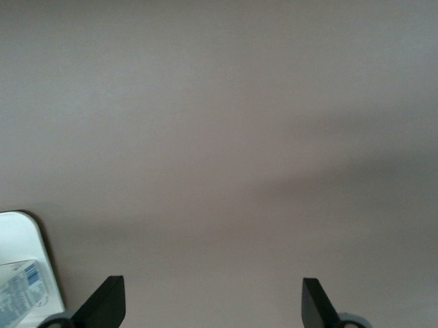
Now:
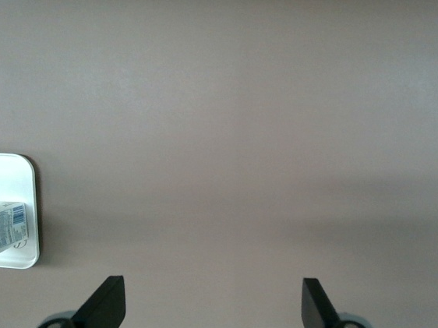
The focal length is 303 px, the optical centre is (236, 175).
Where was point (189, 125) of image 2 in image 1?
[196, 143]
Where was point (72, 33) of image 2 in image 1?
[41, 66]
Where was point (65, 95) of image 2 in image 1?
[51, 136]
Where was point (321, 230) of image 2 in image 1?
[359, 226]
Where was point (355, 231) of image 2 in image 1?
[396, 220]
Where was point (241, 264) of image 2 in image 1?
[280, 277]
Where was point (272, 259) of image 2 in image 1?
[312, 266]
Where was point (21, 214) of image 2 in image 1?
[35, 273]
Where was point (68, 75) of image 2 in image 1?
[49, 114]
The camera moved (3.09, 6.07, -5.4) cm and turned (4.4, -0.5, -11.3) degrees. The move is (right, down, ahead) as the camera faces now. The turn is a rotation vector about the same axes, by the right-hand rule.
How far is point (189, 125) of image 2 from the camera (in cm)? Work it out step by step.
Same point in image 1: (196, 143)
Lens distortion: small
Corrected for the turn = (196, 143) rotated by (-4.4, 0.5, 11.3) degrees = (204, 159)
Shift in y = 159 - 125 = 34 px
Pixels from centre = 159 - 175 = -16 px
Depth = (focal length · move down - pixels from centre · move ahead) / shift = (303 · 6.07 - (-16) · (-5.4)) / 34 = (1839.21 - 86.4) / 34 = 1752.81 / 34 = 51.6 cm
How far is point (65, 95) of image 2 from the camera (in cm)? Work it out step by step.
Same point in image 1: (51, 136)
Lens distortion: small
Corrected for the turn = (51, 136) rotated by (-4.4, 0.5, 11.3) degrees = (65, 125)
Shift in y = 125 - 95 = 30 px
Pixels from centre = 125 - 175 = -50 px
Depth = (focal length · move down - pixels from centre · move ahead) / shift = (303 · 6.07 - (-50) · (-5.4)) / 30 = (1839.21 - 270) / 30 = 1569.21 / 30 = 52.3 cm
